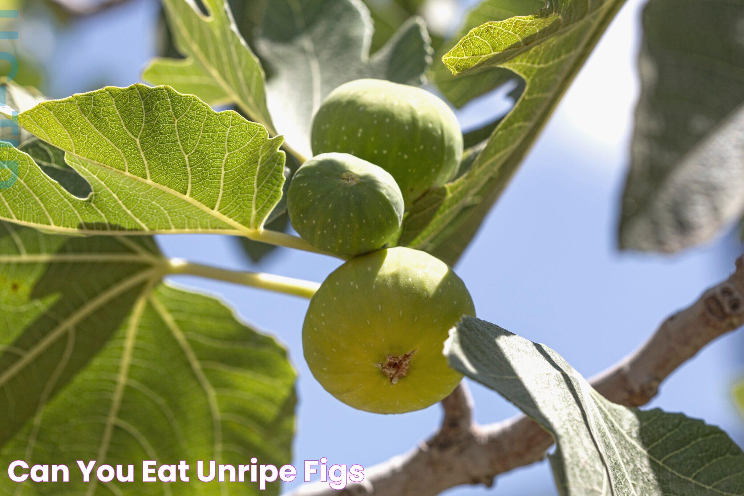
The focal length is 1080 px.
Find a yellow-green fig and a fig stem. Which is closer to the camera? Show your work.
Yellow-green fig: pixel (385, 330), depth ~ 26.8 cm
Fig stem: pixel (245, 278), depth ~ 33.6 cm
Compare the depths: 26.8 < 33.6
Closer: yellow-green fig
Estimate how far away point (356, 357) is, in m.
0.27
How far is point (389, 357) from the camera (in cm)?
27.2
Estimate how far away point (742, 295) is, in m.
0.31
